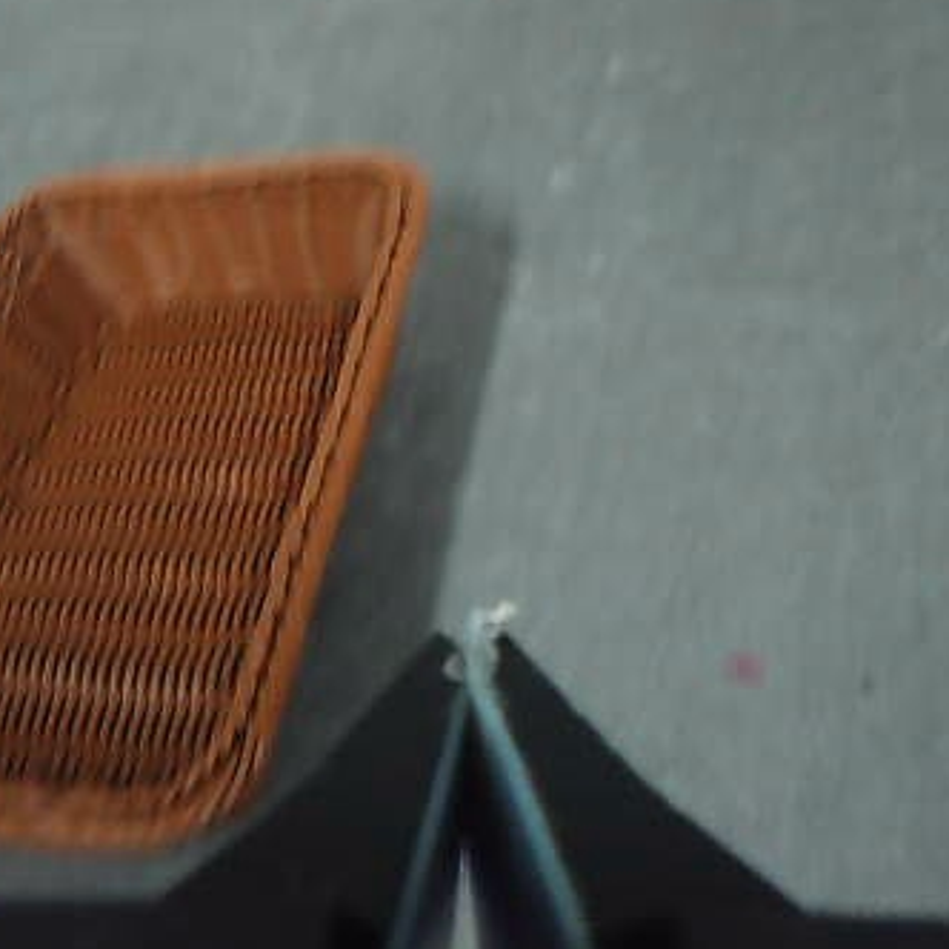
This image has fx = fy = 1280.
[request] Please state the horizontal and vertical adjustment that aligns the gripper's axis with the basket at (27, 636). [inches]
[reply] 6.6 in left, 6.9 in down
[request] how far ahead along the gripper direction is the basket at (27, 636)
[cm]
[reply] ~30.5 cm
